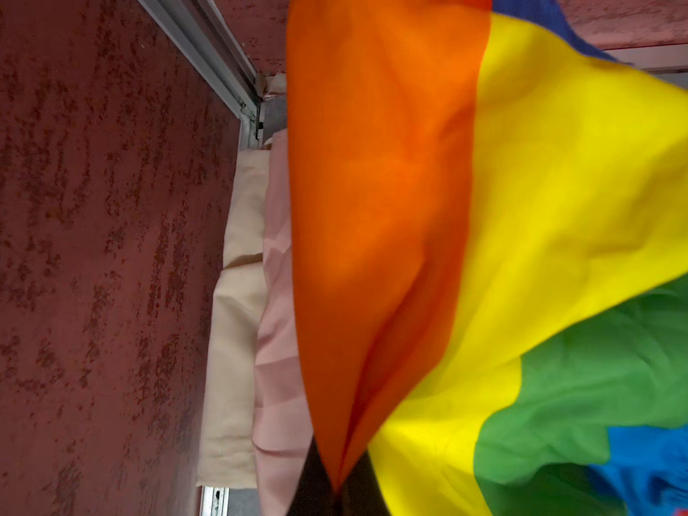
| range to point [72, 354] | 18 cm |
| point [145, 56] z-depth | 22 cm |
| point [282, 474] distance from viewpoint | 20 cm |
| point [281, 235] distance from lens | 21 cm |
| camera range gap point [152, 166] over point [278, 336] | 4 cm |
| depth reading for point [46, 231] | 16 cm |
